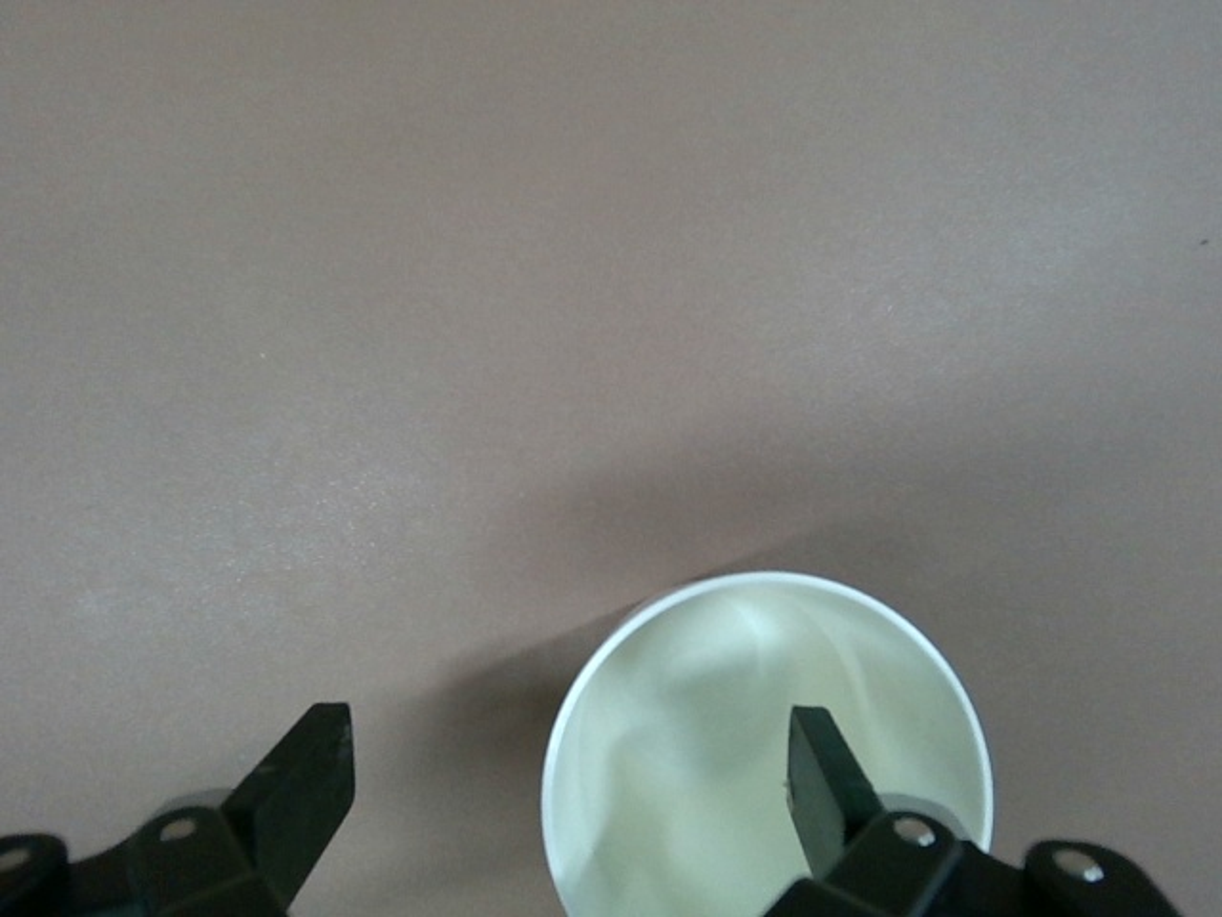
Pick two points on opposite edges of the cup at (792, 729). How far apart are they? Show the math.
Physical size ~ 8.2 cm
Edges: (542, 802), (956, 682)
Size in the image = sqrt((956 - 542)**2 + (802 - 682)**2) = 431 px
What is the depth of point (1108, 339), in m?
0.224
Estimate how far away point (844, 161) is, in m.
0.222
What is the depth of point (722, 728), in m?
0.202
